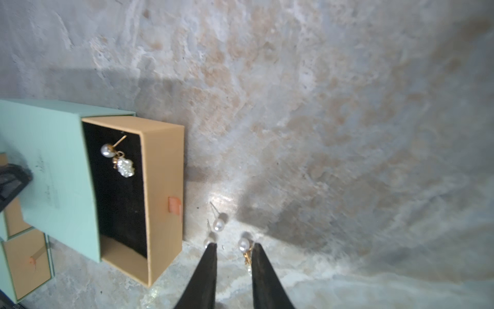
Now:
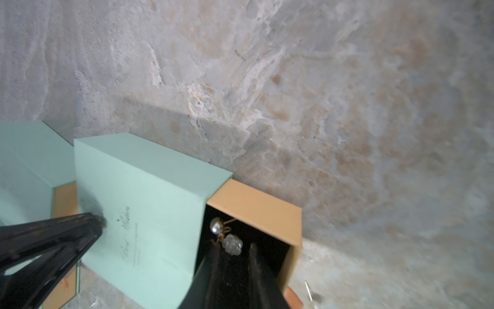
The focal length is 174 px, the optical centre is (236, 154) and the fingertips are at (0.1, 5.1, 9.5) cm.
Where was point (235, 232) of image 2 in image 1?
[128, 155]
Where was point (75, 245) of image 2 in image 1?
[1, 191]
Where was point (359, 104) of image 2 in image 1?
[205, 16]
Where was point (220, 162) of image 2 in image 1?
[125, 106]
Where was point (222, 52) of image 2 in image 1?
[105, 2]
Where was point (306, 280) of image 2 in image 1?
[210, 202]
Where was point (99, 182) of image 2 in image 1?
[16, 133]
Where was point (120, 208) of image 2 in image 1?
[35, 153]
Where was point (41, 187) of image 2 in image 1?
out of view
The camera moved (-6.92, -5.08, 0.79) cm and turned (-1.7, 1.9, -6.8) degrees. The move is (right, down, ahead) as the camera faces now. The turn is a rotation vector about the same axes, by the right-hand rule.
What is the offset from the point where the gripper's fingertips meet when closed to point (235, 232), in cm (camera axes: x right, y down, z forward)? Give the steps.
In image 1: (128, 155)
Lens distortion: small
Without the rotation = (128, 155) rotated by (1.7, -1.9, 6.8) degrees = (121, 136)
Disparity in x = 121 − 235 = -114 px
Pixels from centre = 121 − 236 = -115 px
Depth = (focal length × move right − pixels from centre × move ahead) / disparity = (174 × (-6.92) − (-115) × 0.79) / (-114) = (-1204.08 − (-90.85)) / (-114) = -1113.23 / (-114) = 9.8 cm
Right of the camera ≈ 0.0 cm
Down from the camera ≈ 4.1 cm
Offset = (right, down, depth) − fingertips = (0.0, 4.1, 9.8) − (0.1, 5.1, 9.5) = (-0.1, -1.0, 0.3) cm
Is that point where the fingertips would close? maybe
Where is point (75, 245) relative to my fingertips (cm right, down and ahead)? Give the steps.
In image 1: (1, 191)
Lens distortion: small
Without the rotation = (1, 191) rotated by (1.7, -1.9, 6.8) degrees = (-18, 158)
Disparity in x = -18 − 75 = -93 px
Pixels from centre = -18 − 236 = -254 px
Depth = (focal length × move right − pixels from centre × move ahead) / disparity = (174 × (-6.92) − (-254) × 0.79) / (-93) = (-1204.08 − (-200.66)) / (-93) = -1003.42 / (-93) = 10.8 cm
Right of the camera ≈ -10.0 cm
Down from the camera ≈ 5.2 cm
Offset = (right, down, depth) − fingertips = (-10.0, 5.2, 10.8) − (0.1, 5.1, 9.5) = (-10.1, 0.1, 1.3) cm
Is that point where the fingertips would close? no
